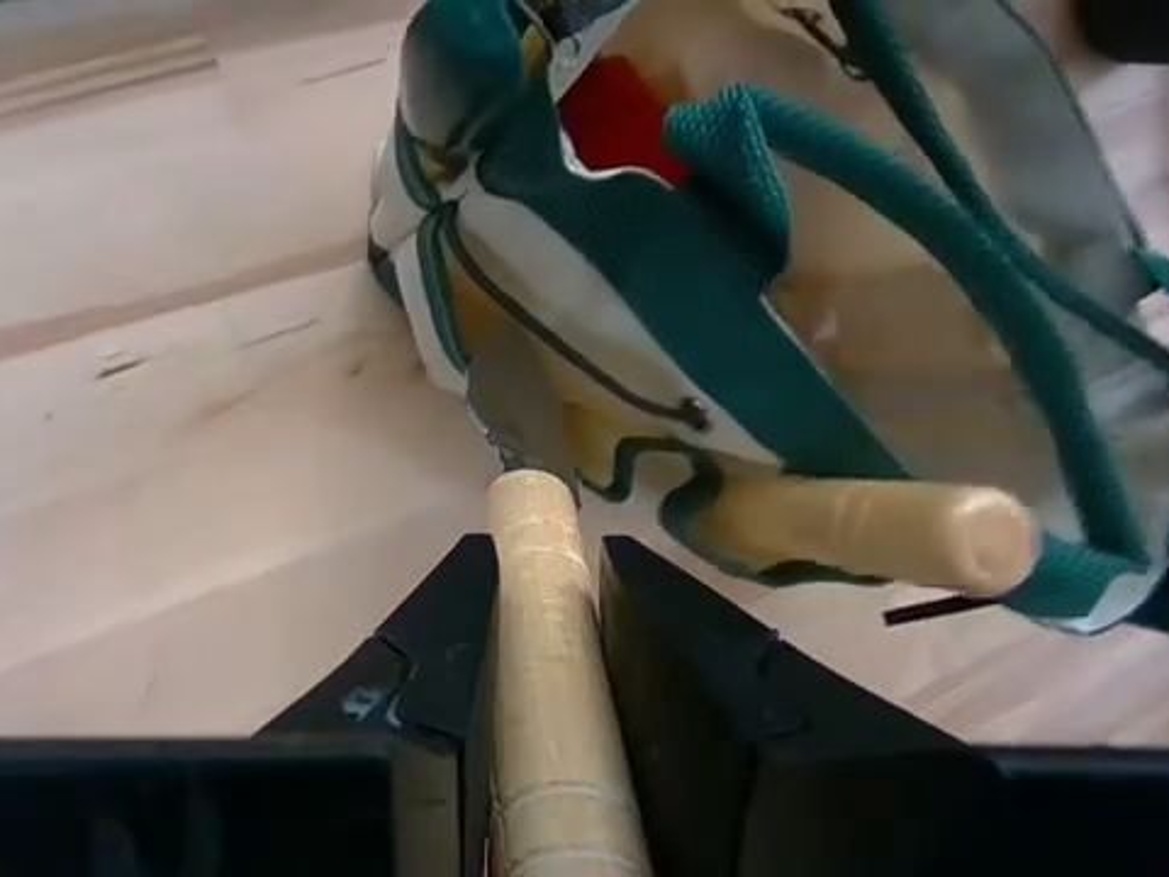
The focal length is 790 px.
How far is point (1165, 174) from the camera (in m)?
0.401
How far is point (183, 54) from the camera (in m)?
0.238
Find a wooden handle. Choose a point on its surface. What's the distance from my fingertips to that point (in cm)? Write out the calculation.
Where the fingertips would meet: at (543, 584), depth ~ 11.0 cm
Wooden handle: at (912, 532), depth ~ 14.1 cm
Forward = object depth - fingertip depth = 14.1 - 11.0 = 3.1 cm
Right of the fingertips ~ 6.9 cm
Down from the fingertips ~ -0.4 cm
Distance = sqrt(forward**2 + right**2 + down**2) = sqrt(3.1**2 + 6.9**2 + (-0.4)**2) = 7.6 cm
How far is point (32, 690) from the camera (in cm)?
24.0
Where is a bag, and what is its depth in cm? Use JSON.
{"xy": [770, 196], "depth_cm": 14.5}
